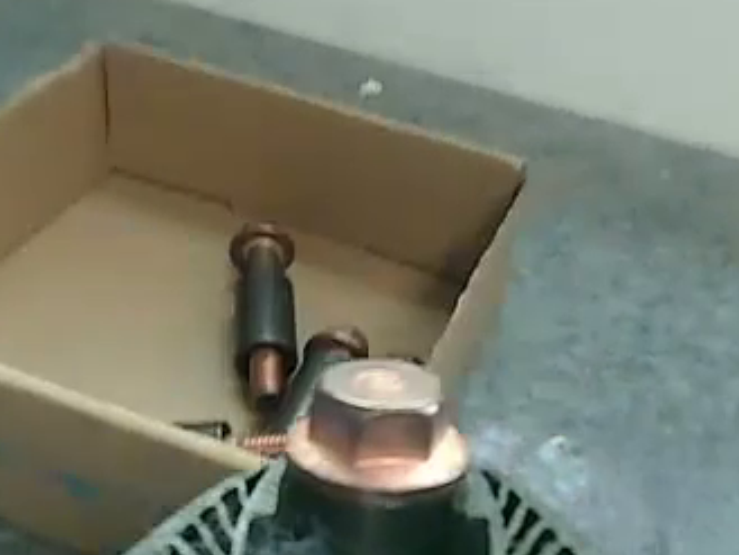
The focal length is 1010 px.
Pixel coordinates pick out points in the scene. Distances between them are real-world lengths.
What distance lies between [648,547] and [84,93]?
22.8cm

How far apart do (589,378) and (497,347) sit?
0.100 feet

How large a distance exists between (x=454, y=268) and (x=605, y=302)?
5.4 cm

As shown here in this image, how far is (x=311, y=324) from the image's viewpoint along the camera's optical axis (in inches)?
12.53

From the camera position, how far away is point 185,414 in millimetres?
282

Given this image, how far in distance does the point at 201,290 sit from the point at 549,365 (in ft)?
0.370

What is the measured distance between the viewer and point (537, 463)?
0.924ft

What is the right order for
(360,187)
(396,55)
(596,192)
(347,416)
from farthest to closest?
(396,55) > (596,192) > (360,187) > (347,416)

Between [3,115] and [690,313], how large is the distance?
23.1cm

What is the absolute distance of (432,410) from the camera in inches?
4.18

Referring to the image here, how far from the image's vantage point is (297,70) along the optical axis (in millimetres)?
461

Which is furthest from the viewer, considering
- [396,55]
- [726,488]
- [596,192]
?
[396,55]

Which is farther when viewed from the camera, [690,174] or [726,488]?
[690,174]

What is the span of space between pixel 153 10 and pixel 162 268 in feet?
0.686

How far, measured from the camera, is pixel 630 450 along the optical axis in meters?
0.289

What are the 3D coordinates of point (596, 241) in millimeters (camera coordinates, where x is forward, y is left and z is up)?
(376, -85, 14)

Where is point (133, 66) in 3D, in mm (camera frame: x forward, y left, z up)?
(346, 79, 71)

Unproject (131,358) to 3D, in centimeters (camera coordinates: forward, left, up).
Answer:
(29.8, 6.9, -2.3)

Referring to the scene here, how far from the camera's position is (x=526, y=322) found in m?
0.332

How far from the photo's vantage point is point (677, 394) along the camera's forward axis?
1.020 feet

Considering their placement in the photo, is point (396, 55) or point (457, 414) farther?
point (396, 55)

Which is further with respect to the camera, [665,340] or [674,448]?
[665,340]

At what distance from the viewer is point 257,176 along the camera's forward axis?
352 millimetres
